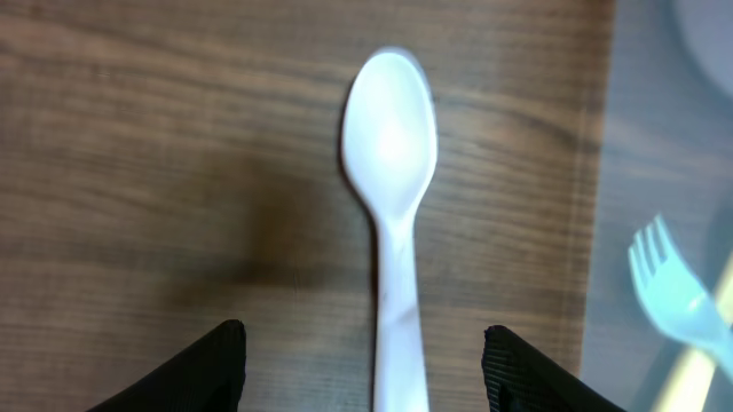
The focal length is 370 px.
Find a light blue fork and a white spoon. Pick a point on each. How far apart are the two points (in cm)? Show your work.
Light blue fork: at (676, 301), depth ≈ 15.3 cm
White spoon: at (391, 137), depth ≈ 12.6 cm
Difference across the image ≈ 13.5 cm
Depth difference = 15.3 − 12.6 = 2.7 cm
Total distance = √(difference across the image² + depth difference²) = √(13.5² + 2.7²) = 13.8 cm
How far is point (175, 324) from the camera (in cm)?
12.7
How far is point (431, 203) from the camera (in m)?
0.139
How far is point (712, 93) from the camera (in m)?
0.152
